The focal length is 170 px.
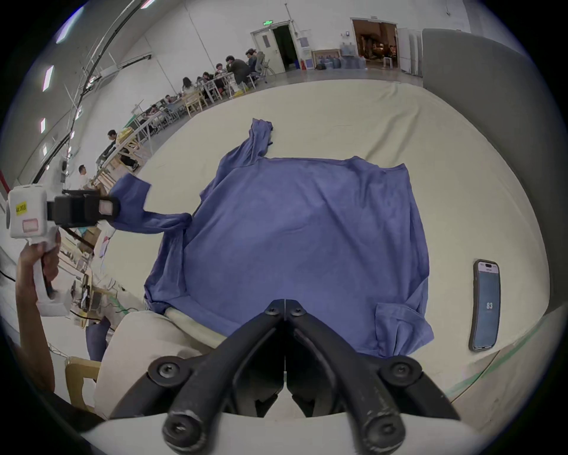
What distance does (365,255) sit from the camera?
0.221 metres

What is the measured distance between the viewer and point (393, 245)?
0.214m

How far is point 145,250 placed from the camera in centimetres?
37.0

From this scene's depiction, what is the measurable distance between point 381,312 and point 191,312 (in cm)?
29.1

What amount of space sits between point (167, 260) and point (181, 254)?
4.7 centimetres

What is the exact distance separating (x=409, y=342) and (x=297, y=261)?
0.654ft

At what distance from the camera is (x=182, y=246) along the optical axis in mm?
308

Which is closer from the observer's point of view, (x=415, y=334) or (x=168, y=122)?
(x=415, y=334)

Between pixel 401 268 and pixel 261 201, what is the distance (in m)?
0.272

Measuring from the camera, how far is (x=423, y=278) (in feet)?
0.570

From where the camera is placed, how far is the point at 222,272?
268 millimetres

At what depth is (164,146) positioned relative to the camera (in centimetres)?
94.4

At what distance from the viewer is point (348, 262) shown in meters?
0.224

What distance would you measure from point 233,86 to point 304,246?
5.150 m

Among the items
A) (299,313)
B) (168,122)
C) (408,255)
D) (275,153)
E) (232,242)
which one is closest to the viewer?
(299,313)

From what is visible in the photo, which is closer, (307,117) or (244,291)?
(244,291)

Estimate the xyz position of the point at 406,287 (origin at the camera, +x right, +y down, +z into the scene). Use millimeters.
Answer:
(163, 79, 177)

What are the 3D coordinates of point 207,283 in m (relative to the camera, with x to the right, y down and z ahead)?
(-0.133, 0.096, 0.264)

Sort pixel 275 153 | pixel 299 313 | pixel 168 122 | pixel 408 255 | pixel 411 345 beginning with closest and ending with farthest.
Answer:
1. pixel 299 313
2. pixel 411 345
3. pixel 408 255
4. pixel 275 153
5. pixel 168 122

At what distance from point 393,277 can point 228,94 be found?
18.983ft

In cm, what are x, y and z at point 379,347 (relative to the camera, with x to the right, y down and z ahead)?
(11.8, 14.8, 15.1)

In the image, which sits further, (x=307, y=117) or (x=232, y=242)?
(x=307, y=117)

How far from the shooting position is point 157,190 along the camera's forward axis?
1.776 ft
